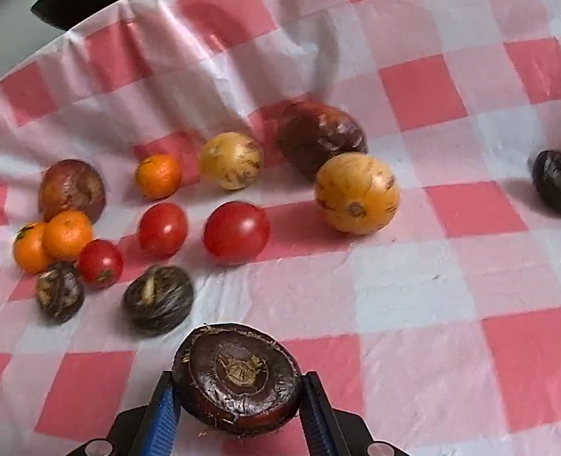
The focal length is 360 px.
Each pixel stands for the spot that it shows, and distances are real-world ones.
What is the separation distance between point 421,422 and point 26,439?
0.196m

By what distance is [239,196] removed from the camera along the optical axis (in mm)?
272

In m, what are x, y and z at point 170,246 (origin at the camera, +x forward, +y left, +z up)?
(0.221, 0.069, -0.011)

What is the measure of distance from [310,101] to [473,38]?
14.6cm

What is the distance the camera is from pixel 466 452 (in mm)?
100

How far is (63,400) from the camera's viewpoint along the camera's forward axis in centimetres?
15.4

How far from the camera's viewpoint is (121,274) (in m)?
0.227

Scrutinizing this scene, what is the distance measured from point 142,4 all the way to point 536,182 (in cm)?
29.6

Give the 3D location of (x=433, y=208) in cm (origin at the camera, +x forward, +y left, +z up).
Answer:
(21.1, -9.5, 1.5)

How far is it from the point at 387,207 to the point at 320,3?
15.9 centimetres

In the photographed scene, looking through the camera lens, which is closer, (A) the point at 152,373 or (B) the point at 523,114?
(A) the point at 152,373

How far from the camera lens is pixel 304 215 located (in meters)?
0.233

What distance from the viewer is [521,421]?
10.2cm

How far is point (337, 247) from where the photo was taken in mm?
202

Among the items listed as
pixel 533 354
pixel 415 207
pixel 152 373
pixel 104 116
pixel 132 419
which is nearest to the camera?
pixel 132 419

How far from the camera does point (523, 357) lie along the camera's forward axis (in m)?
0.122

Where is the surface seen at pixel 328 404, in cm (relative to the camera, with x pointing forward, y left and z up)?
(9.0, -1.4, -4.7)

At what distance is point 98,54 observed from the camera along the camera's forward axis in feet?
0.799

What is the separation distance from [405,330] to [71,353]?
18.6 centimetres

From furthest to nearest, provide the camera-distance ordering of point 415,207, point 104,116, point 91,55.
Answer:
1. point 104,116
2. point 91,55
3. point 415,207

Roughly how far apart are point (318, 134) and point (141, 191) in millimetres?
158

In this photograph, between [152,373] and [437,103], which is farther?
[437,103]

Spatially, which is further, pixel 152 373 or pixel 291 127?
pixel 291 127
